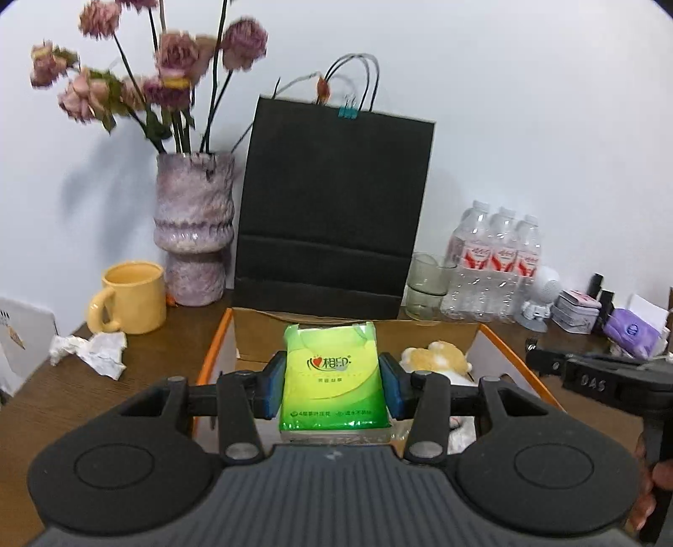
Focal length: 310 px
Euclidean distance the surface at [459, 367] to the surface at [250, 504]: 336 mm.
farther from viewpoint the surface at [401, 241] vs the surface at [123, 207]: The surface at [123, 207].
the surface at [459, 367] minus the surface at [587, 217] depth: -221 mm.
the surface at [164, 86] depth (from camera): 265 mm.
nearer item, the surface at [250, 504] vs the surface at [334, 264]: The surface at [250, 504].
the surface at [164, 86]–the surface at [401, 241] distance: 376 mm.
